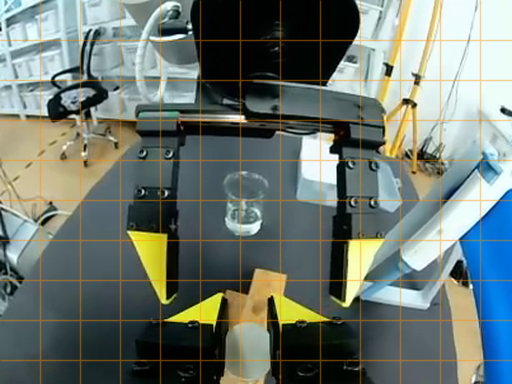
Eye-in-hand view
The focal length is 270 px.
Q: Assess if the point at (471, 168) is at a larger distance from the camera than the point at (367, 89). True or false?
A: False.
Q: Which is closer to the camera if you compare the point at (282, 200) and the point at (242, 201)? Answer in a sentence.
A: Looking at the point at (282, 200) and the point at (242, 201), the camera sits closer to the point at (242, 201).
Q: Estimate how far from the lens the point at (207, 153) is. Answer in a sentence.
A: The camera is separated from the point at (207, 153) by 23.3in.
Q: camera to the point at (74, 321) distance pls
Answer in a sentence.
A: The camera sees the point at (74, 321) at a depth of 10.8in.
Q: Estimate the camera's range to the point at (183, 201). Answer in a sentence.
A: The distance from the camera to the point at (183, 201) is 18.6in.
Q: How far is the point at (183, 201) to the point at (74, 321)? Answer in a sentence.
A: The point at (74, 321) lies at a distance from the point at (183, 201) of about 11.0in.
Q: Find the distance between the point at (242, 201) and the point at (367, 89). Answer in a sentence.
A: The real-world distance between the point at (242, 201) and the point at (367, 89) is approximately 74.6in.
